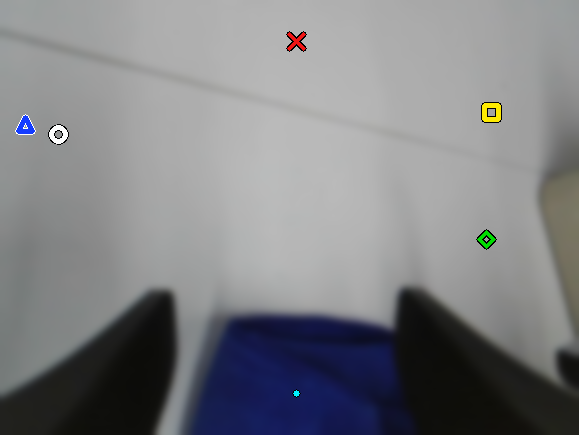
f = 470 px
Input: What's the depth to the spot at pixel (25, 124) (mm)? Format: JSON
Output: {"estimate_mm": 250}
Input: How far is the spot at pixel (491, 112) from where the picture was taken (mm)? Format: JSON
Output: {"estimate_mm": 509}
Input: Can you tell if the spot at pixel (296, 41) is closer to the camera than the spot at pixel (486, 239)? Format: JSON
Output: {"estimate": true}
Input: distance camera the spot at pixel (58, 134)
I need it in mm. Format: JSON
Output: {"estimate_mm": 259}
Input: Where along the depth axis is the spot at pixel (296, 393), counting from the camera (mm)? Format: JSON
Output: {"estimate_mm": 262}
